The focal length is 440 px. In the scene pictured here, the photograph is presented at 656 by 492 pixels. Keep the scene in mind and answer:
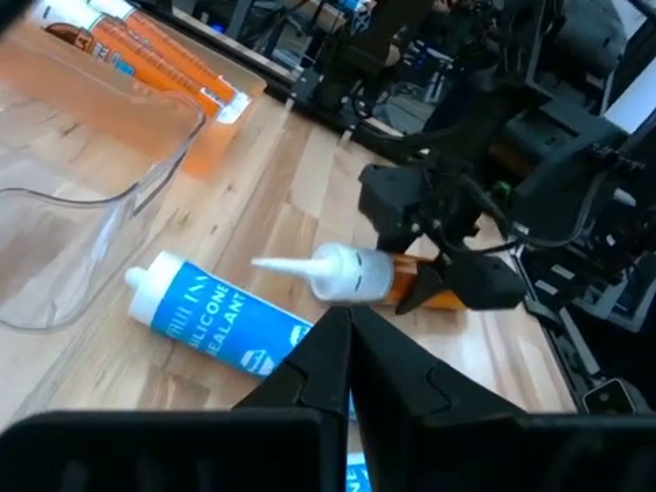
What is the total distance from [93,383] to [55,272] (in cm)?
8.7

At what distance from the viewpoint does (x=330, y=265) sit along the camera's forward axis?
366 millimetres

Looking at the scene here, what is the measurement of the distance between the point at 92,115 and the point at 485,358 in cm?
46.6

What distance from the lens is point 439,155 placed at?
0.353 m

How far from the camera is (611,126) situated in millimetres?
281

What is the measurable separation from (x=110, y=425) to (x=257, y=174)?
499 mm

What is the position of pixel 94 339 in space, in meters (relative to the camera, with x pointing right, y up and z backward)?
(-0.146, -0.059, -0.270)

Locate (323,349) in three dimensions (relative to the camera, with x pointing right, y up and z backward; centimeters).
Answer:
(-0.1, -1.8, -7.9)

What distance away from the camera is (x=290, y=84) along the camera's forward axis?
2.508 feet

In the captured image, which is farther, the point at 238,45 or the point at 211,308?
the point at 238,45

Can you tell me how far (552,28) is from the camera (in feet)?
0.992

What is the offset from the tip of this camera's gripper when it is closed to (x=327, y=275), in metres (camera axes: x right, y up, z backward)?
(-0.007, -0.004, -0.255)

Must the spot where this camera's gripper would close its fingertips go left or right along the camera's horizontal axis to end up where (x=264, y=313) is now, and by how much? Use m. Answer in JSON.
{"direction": "left", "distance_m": 0.047}

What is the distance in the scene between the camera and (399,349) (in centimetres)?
7.9

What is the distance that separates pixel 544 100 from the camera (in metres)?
0.299

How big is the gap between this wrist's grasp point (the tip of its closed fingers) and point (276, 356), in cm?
17.9

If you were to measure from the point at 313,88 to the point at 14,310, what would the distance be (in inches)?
23.92

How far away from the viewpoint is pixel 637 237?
81.3cm

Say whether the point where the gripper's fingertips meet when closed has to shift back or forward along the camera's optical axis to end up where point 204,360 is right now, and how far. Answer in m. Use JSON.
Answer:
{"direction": "forward", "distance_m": 0.189}

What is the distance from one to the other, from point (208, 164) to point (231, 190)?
0.117 ft

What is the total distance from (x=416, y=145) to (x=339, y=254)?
1.514ft

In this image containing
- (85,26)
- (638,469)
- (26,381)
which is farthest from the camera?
(85,26)

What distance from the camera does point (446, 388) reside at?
6.5 cm

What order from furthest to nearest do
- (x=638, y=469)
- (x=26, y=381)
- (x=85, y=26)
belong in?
(x=85, y=26), (x=26, y=381), (x=638, y=469)

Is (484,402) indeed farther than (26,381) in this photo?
No

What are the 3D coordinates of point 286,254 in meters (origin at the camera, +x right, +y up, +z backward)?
(-0.041, -0.009, -0.431)
